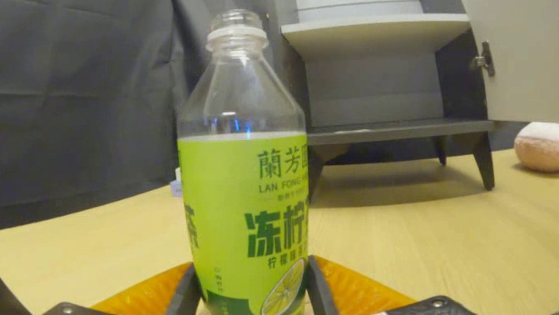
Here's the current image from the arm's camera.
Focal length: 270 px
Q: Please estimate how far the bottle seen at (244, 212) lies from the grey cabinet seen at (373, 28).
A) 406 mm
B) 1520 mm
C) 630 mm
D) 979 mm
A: A
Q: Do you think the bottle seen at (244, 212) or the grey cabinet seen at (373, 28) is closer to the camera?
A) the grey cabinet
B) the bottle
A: B
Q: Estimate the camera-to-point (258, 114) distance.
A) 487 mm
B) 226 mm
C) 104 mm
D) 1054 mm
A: C
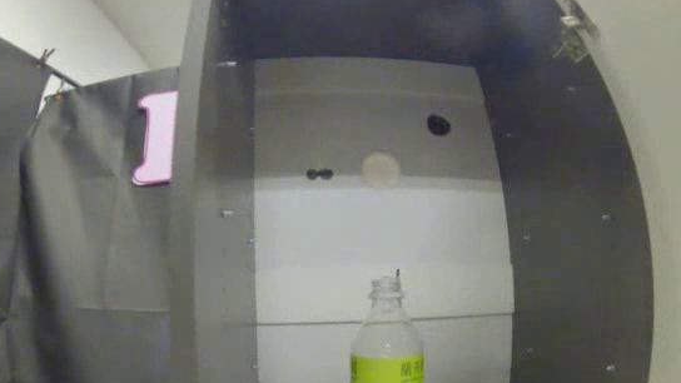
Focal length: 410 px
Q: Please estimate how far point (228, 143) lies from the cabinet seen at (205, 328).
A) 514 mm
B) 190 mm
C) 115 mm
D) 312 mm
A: B
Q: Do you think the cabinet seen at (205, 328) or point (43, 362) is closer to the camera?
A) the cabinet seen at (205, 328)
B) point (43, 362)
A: A
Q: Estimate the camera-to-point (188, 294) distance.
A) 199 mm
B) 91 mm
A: A
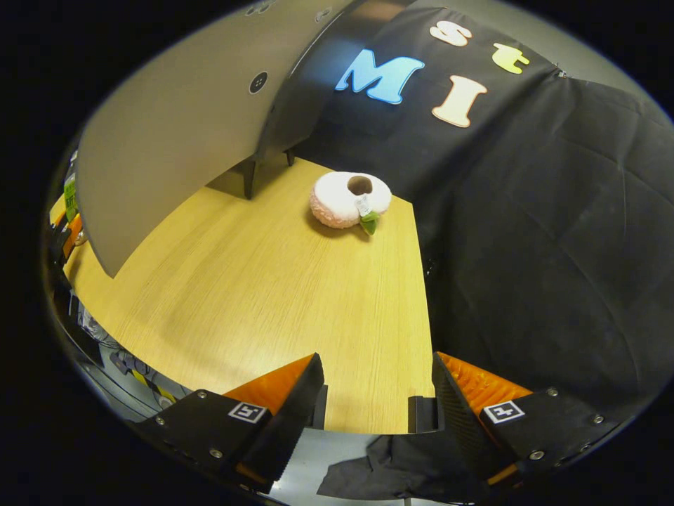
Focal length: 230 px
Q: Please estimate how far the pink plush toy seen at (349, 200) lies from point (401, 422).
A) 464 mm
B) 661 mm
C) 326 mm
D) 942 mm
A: A
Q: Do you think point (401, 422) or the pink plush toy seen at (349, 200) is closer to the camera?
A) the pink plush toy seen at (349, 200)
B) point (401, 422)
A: B
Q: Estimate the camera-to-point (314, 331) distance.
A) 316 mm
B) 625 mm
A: A
